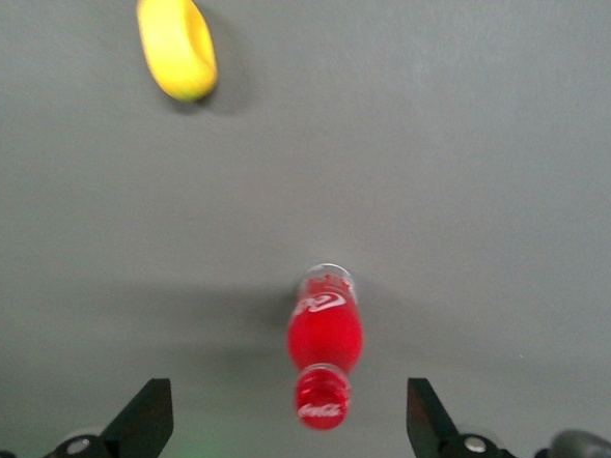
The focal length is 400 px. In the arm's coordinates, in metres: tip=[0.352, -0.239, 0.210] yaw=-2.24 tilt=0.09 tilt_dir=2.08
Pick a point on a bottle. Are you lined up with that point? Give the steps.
Bottle: at (325, 347)
Going straight down, the gripper lands at: (308, 257)
Offset right in the image ≈ 0.015 m
Offset up in the image ≈ -0.024 m
Image right, in the arm's axes = (cos(yaw), sin(yaw)) = (cos(-2.24), sin(-2.24)) = (-0.620, -0.784)
Image up, in the arm's axes = (-sin(yaw), cos(yaw)) = (0.784, -0.620)
Move = offset right × image right + offset up × image up = 0.015 × (-0.620, -0.784) + (-0.024) × (0.784, -0.620) = (-0.028, 0.003) m
New position = tip + move = (0.352, -0.239) + (-0.028, 0.003) = (0.324, -0.236) m
Distance to move = √((-0.028)² + 0.003²) = 0.028 m
Lined up (within 0.02 m)? 0.028 ≥ 0.02, so no
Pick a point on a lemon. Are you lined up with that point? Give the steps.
Lemon: at (177, 49)
Going straight down, the gripper lands at: (308, 257)
Offset right in the image ≈ -0.087 m
Offset up in the image ≈ 0.167 m
Image right, in the arm's axes = (cos(yaw), sin(yaw)) = (cos(-2.24), sin(-2.24)) = (-0.620, -0.784)
Image up, in the arm's axes = (-sin(yaw), cos(yaw)) = (0.784, -0.620)
Move = offset right × image right + offset up × image up = -0.087 × (-0.620, -0.784) + 0.167 × (0.784, -0.620) = (0.185, -0.035) m
New position = tip + move = (0.352, -0.239) + (0.185, -0.035) = (0.537, -0.274) m
Distance to move = √(0.185² + (-0.035)²) = 0.188 m
Lined up (within 0.02 m)? 0.188 ≥ 0.02, so no
